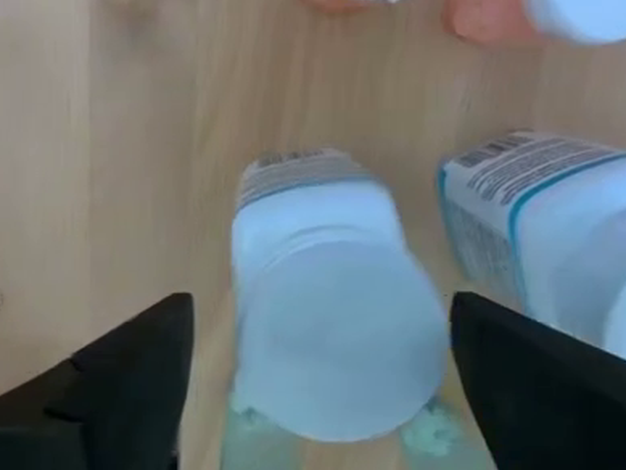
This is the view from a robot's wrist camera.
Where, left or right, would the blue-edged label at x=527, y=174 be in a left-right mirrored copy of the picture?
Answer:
left
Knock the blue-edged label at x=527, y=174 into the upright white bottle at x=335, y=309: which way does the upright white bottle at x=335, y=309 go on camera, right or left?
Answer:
left
